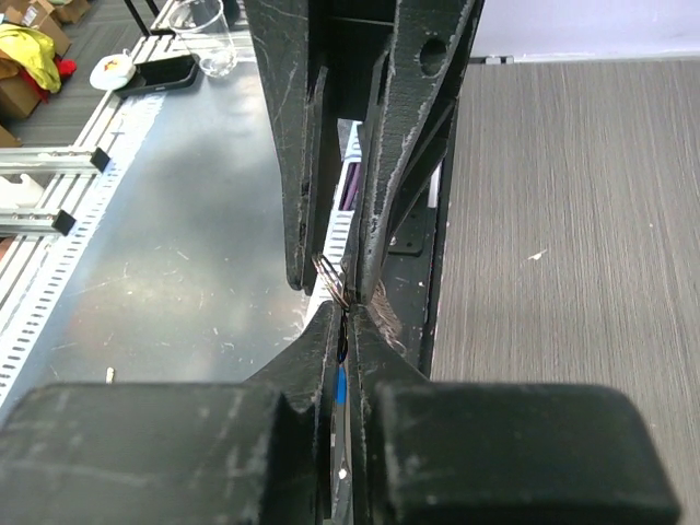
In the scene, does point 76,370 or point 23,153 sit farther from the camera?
point 23,153

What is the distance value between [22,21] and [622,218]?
9.195 ft

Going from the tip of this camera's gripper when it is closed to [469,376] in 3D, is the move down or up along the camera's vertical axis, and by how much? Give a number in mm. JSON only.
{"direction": "down", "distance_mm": 93}

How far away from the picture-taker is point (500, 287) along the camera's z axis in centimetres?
45.1

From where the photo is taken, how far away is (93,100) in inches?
80.95

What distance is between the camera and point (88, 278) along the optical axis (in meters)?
0.550

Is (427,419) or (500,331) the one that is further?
(500,331)

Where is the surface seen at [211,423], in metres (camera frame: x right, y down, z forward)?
(-0.011, 0.013, 0.033)

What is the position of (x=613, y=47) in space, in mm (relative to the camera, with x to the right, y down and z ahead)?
(387, -317, 627)

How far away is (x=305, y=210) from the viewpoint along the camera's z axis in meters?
0.134

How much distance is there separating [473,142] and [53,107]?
231.0 centimetres

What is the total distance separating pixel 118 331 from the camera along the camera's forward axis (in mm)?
503

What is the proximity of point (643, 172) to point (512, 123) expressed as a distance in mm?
164

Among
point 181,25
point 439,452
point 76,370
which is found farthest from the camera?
point 181,25

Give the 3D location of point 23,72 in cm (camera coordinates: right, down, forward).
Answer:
(-154.1, -88.9, 199.2)

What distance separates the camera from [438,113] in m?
0.135

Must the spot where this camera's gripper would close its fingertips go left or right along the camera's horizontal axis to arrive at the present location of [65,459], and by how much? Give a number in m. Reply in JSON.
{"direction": "left", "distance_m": 0.018}

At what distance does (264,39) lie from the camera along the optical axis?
11.8cm

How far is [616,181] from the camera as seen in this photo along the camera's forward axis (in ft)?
1.602

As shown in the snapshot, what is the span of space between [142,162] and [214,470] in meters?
0.698

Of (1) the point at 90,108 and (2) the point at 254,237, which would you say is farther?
(1) the point at 90,108

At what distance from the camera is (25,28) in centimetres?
195.8

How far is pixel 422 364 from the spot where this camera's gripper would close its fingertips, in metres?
0.299

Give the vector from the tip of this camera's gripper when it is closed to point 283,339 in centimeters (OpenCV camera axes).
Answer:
(-7.0, 6.6, 31.3)

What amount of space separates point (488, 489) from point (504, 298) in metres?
0.442

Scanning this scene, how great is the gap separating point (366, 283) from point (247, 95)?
0.621 meters

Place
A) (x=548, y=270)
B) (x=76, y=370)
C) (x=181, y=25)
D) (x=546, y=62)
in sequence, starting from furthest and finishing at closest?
(x=181, y=25) → (x=546, y=62) → (x=76, y=370) → (x=548, y=270)
